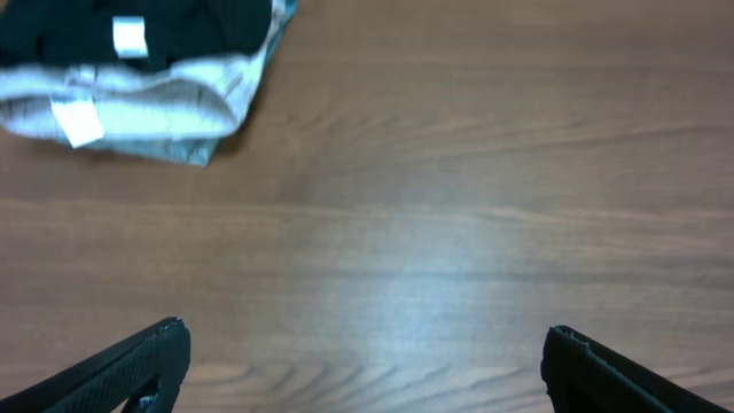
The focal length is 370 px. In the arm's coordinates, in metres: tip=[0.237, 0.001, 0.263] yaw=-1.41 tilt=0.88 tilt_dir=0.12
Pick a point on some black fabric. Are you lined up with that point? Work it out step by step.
Black fabric: pixel (54, 30)
Spot straight below the gripper: (352, 365)
Offset right in the picture: about -0.295 m
Offset up in the picture: about 0.289 m
Picture right, in the arm's axes = (cos(yaw), sin(yaw)) = (cos(-1.41), sin(-1.41)) = (0.160, -0.987)
Picture up, in the arm's axes = (-sin(yaw), cos(yaw)) = (0.987, 0.160)
Move = offset right * picture right + offset up * picture up = -0.295 * (0.160, -0.987) + 0.289 * (0.987, 0.160) = (0.238, 0.337) m
New position = tip + move = (0.237, 0.001) + (0.238, 0.337) = (0.475, 0.338) m
Distance to move = sqrt(0.238^2 + 0.337^2) = 0.413 m
Lined up (within 0.02 m)? 0.413 >= 0.02, so no
